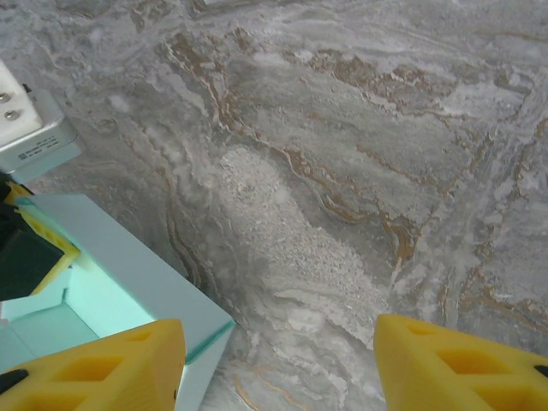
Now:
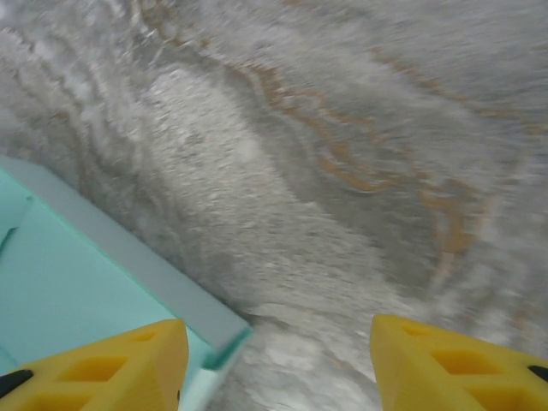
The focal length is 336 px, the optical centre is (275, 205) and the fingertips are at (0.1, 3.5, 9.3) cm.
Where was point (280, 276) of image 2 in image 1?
[299, 271]
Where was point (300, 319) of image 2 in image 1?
[311, 299]
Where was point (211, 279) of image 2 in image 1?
[253, 274]
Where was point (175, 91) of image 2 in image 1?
[237, 160]
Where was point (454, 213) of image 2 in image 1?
[403, 235]
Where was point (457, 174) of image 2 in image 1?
[404, 213]
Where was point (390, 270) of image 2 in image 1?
[366, 267]
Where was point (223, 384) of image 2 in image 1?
[256, 345]
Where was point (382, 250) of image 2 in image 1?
[362, 255]
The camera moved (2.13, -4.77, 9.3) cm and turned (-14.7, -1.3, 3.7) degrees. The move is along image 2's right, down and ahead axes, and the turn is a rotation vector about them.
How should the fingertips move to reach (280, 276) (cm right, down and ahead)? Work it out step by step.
Same point in image 1: (299, 271)
Lens distortion: small
With the camera's turn undone = (299, 271) rotated by (14.7, 1.3, -3.7) degrees = (308, 182)
Shift in y = 182 - 276 = -94 px
Pixels from centre = 182 - 205 = -23 px
Depth = (focal length * move down - pixels from centre * move ahead) / shift = (336 * (-4.77) - (-23) * 9.3) / (-94) = (-1602.72 - (-213.9)) / (-94) = -1388.82 / (-94) = 14.8 cm
Right of the camera = (x - centre x) * depth / focal length = (280 - 275) * 14.8 / 336 = 0.2 cm
Down from the camera = (y - centre y) * depth / focal length = (276 - 205) * 14.8 / 336 = 3.1 cm
Offset = (right, down, depth) - fingertips = (0.2, 3.1, 14.8) - (0.1, 3.5, 9.3) = (0.1, -0.4, 5.5) cm
Would the fingertips close on that exact spot? no
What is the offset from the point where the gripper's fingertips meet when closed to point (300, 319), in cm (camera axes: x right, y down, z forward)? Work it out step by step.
Same point in image 1: (311, 299)
Lens distortion: small
With the camera's turn undone = (311, 299) rotated by (14.7, 1.3, -3.7) degrees = (320, 208)
Shift in y = 208 - 319 = -111 px
Pixels from centre = 208 - 205 = 3 px
Depth = (focal length * move down - pixels from centre * move ahead) / shift = (336 * (-4.77) - 3 * 9.3) / (-111) = (-1602.72 - 27.9) / (-111) = -1630.62 / (-111) = 14.7 cm
Right of the camera = (x - centre x) * depth / focal length = (300 - 275) * 14.7 / 336 = 1.1 cm
Down from the camera = (y - centre y) * depth / focal length = (319 - 205) * 14.7 / 336 = 5.0 cm
Offset = (right, down, depth) - fingertips = (1.1, 5.0, 14.7) - (0.1, 3.5, 9.3) = (1.0, 1.5, 5.4) cm
Would the fingertips close on that exact spot? no
